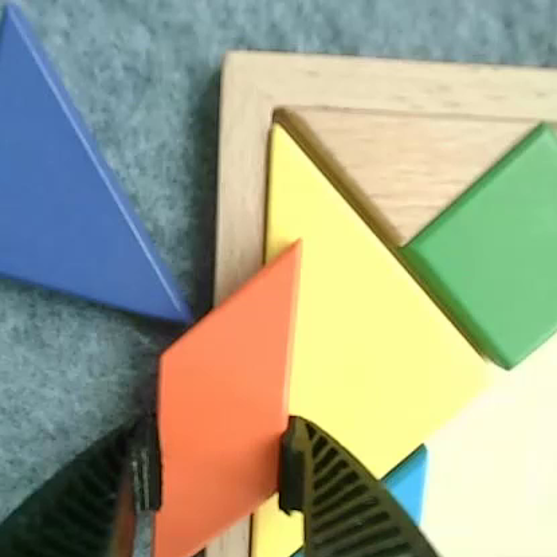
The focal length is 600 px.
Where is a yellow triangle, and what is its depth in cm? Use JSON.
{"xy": [363, 349], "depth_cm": 12.1}
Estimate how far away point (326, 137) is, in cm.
11.2
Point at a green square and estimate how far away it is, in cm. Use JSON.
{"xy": [522, 242], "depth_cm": 11.8}
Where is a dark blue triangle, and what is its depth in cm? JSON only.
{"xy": [47, 201], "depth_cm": 11.1}
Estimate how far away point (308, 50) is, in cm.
11.7
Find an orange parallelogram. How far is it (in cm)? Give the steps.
Position in the image: (228, 364)
Opposite edges: (157, 404), (288, 415)
Apparent size = sqrt((288 - 157)**2 + (415 - 404)**2) = 131 px
Physical size ~ 2.4 cm
Distance = focal length * physical size / apparent size = 600 * 2.4 / 131 = 11.0 cm
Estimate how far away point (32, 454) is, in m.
0.131
